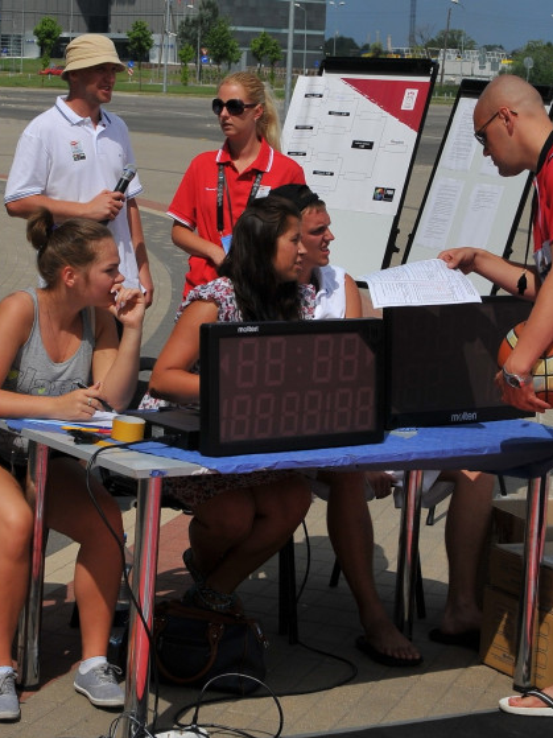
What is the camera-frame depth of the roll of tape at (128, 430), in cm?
411.3
